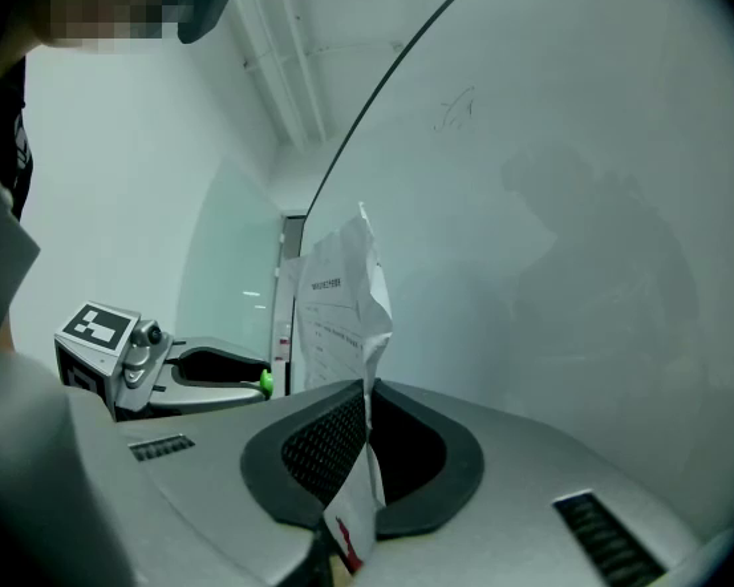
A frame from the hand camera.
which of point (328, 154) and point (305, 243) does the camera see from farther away Of point (328, 154) and point (305, 243), the one farther from the camera is point (328, 154).
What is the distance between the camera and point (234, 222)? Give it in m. The distance between the lens and point (234, 222) is 1.23 meters.
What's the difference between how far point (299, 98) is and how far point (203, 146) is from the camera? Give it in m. Point (299, 98) is more remote from the camera than point (203, 146) by 0.54 meters.
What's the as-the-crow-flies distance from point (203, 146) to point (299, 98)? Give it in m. The vector from point (203, 146) to point (299, 98) has a length of 1.24 meters.
